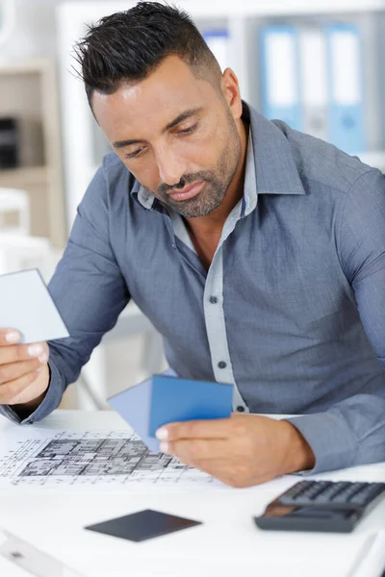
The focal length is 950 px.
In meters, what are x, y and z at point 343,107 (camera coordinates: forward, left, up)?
(3.57, -0.56, 0.68)

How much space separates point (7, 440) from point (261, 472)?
1.49 feet

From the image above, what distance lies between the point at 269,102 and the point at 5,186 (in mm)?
1537

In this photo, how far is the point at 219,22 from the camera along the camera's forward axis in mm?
3961

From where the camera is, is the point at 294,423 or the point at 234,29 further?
the point at 234,29

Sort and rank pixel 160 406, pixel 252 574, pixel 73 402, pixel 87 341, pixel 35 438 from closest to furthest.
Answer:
pixel 252 574
pixel 160 406
pixel 35 438
pixel 87 341
pixel 73 402

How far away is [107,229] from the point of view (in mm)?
1764

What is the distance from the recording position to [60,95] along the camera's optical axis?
14.9 feet

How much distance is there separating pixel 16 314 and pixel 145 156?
0.37 metres

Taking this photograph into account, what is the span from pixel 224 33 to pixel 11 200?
41.9 inches

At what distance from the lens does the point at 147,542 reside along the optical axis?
3.31ft

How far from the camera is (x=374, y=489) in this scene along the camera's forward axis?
109 cm

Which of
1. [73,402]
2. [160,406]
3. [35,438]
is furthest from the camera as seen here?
[73,402]

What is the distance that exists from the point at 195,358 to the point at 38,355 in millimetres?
444

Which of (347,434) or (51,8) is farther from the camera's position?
(51,8)

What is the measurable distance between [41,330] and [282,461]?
0.36m

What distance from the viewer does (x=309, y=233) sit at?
1.57 meters

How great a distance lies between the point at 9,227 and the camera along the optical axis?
446 centimetres

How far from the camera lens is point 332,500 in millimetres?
1061

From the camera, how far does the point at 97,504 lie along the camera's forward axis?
1.13 meters

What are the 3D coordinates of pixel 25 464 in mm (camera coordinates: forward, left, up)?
(1299, 227, -241)

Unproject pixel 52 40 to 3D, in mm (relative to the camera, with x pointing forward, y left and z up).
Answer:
(4559, 670, 1185)

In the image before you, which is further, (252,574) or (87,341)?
(87,341)
